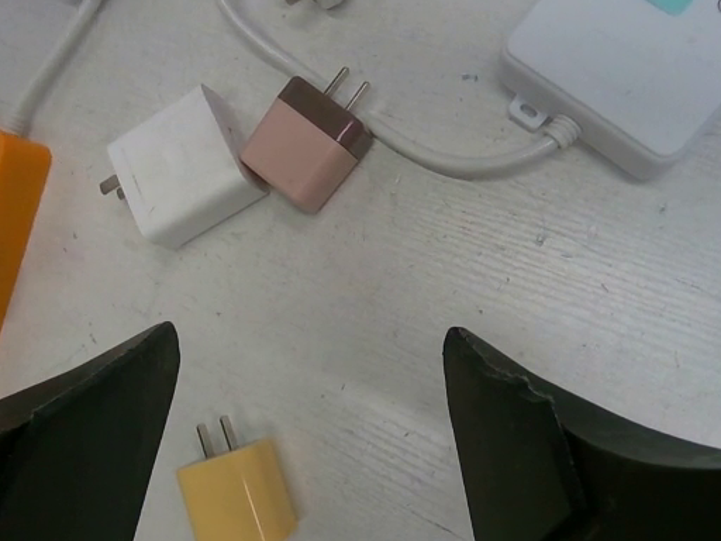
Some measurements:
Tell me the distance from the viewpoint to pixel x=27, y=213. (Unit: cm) About 29.1 cm.
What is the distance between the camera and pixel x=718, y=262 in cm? About 21.8 cm.
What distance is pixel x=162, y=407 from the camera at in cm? About 13.7 cm.
